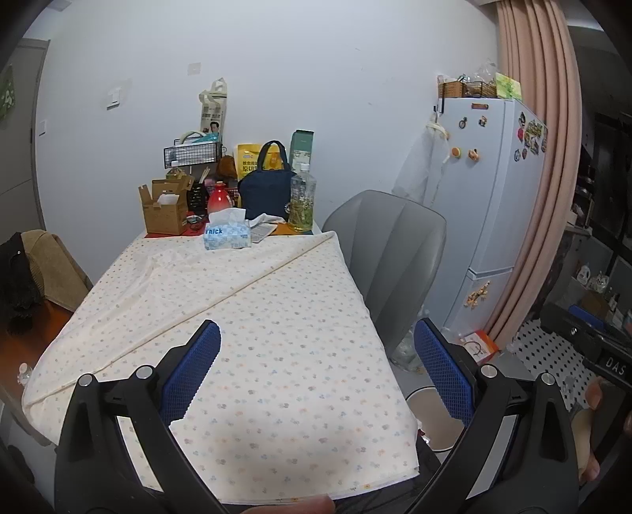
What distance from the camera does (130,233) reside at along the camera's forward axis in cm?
110.5

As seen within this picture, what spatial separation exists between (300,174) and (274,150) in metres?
0.251

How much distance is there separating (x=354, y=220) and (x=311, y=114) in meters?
0.605

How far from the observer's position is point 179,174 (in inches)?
31.83

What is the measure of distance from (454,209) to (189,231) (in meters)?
1.235

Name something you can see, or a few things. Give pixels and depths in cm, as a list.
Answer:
- carton (164, 212): 70.3 cm
- bottle (302, 202): 81.1 cm
- blue tissue box (227, 235): 65.6 cm
- dotted cloth (257, 316): 45.7 cm

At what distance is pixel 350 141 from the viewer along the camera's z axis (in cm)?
116.0

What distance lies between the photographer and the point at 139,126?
34.36 inches

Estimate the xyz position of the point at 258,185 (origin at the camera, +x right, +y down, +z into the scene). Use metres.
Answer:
(-0.208, -0.248, 0.840)

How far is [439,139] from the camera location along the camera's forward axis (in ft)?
3.659

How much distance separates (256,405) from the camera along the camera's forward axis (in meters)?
0.289

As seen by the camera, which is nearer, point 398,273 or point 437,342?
point 437,342

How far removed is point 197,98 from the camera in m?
0.898

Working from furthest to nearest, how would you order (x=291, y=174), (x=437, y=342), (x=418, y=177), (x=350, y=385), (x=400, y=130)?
1. (x=418, y=177)
2. (x=400, y=130)
3. (x=291, y=174)
4. (x=350, y=385)
5. (x=437, y=342)

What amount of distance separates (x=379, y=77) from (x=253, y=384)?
139.5 centimetres

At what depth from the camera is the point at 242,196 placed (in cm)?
86.7

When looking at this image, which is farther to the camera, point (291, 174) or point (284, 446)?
point (291, 174)

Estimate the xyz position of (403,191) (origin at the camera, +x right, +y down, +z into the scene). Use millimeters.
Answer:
(504, -357, 1314)
